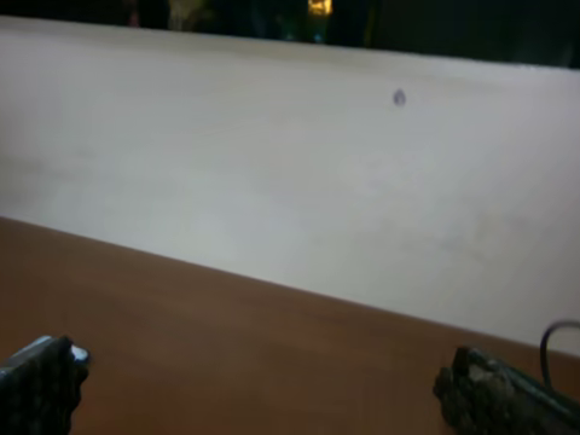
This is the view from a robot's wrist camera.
Query: What distance separates point (203, 406) from the camera? (in centimeters) A rough figure will do.
Result: 42 cm
Query: Which of these two is further from the camera: point (399, 371), point (297, 39)?
Result: point (297, 39)
Query: Depth estimate for point (413, 348), please. (in centimeters) A rough figure will do.
Result: 58 cm
Query: What's the distance between point (336, 108) and point (560, 69)? (in centimeters) A rough figure will do.
Result: 28 cm
Query: Say the depth of point (336, 108). (in centimeters) A rough figure will do.
Result: 58 cm
Query: What's the depth to point (438, 369)? (in centimeters) A rough figure will do.
Result: 54 cm
Query: What depth would a depth sensor at the camera report for point (560, 69)? (in centimeters) A rough figure will do.
Result: 51 cm
Query: Estimate how far point (297, 39) lies from point (203, 406) in the physical scene. (in centimeters) A rough figure will do.
Result: 53 cm
